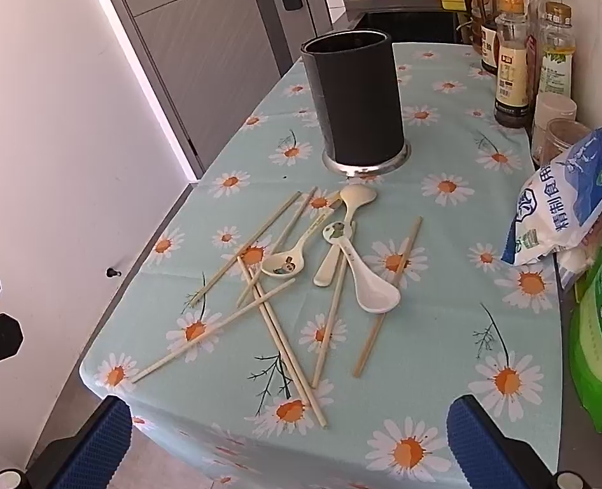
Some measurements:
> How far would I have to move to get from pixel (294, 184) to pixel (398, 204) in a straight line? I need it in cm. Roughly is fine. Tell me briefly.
roughly 14 centimeters
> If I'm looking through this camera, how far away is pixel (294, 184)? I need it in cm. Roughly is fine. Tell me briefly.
About 51 centimeters.
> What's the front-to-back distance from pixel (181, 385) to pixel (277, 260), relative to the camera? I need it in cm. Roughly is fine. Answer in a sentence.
That's about 8 centimeters.
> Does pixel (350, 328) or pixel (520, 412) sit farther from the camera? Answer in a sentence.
I'd go with pixel (350, 328).
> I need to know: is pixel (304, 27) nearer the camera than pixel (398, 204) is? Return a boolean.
False
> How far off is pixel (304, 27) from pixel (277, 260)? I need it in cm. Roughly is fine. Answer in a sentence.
That's roughly 128 centimeters.
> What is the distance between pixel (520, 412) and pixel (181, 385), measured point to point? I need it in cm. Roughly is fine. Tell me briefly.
roughly 30 centimeters
